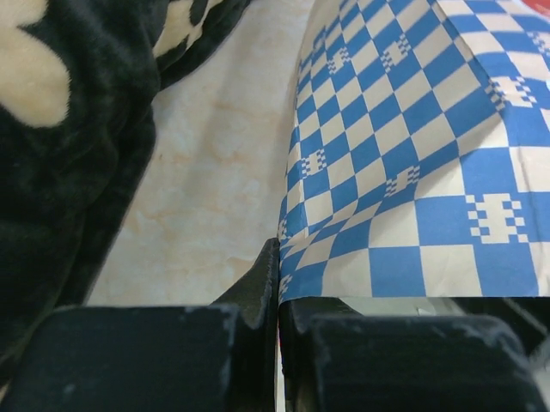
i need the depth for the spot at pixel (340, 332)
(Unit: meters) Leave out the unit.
0.033
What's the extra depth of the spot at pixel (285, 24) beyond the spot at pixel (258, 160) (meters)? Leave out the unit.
0.064
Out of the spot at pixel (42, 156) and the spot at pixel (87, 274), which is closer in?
spot at pixel (42, 156)
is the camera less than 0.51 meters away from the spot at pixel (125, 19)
yes
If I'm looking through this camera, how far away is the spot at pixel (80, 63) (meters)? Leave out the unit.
0.187
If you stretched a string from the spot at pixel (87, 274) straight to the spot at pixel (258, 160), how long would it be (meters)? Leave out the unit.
0.175
